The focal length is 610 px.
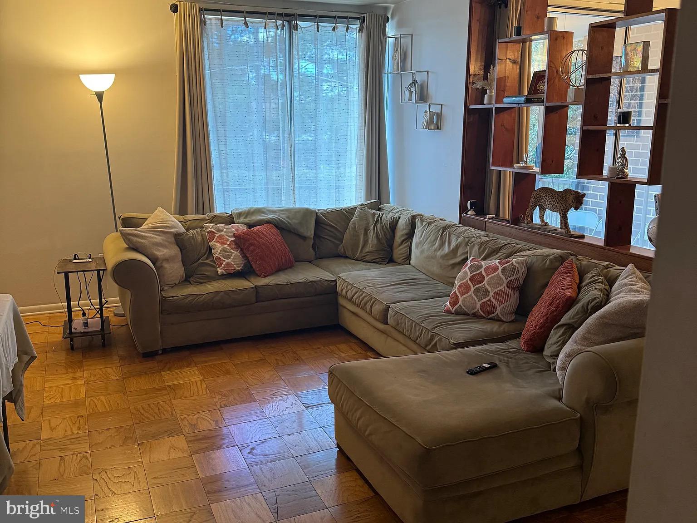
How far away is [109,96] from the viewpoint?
476cm

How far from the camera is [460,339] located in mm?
3006

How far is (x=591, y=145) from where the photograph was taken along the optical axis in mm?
3582

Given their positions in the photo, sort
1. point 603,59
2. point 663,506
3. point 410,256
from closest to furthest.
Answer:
point 663,506, point 603,59, point 410,256

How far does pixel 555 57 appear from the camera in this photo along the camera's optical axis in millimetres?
3834

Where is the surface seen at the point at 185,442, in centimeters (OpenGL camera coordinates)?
(-76, -85, -283)

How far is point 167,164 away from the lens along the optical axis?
5.01 meters

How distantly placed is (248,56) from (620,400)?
13.8 feet

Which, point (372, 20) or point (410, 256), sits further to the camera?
point (372, 20)

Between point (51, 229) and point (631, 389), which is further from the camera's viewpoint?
point (51, 229)

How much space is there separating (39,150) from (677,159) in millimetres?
4876

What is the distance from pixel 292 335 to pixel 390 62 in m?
2.87

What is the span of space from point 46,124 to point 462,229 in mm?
3215

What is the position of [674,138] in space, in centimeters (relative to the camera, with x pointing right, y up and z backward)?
(33, 12, -61)

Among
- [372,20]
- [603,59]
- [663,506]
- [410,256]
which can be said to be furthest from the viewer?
[372,20]

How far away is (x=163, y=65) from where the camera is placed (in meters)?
4.88

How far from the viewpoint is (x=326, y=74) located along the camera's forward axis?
5.52 m

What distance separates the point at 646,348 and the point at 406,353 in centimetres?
284

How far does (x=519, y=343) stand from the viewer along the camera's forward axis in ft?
9.50

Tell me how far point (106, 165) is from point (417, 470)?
12.7 ft

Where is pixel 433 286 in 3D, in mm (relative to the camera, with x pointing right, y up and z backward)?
(553, -162, -3957)

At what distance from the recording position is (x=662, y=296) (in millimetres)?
638
